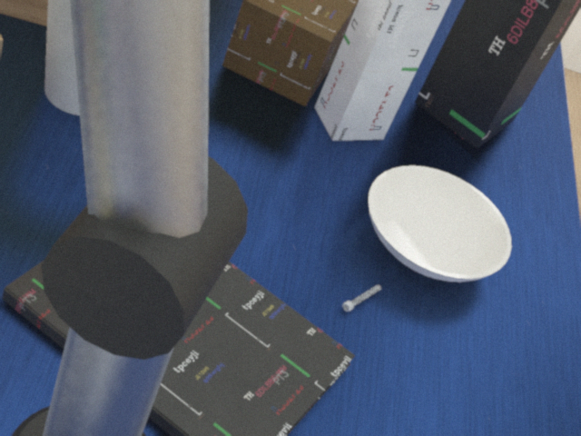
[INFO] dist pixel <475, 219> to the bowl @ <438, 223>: 0.027 metres.
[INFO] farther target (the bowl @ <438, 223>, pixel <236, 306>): The bowl @ <438, 223>.
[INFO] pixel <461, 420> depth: 0.622 metres.
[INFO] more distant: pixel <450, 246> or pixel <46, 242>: Pixel <450, 246>.
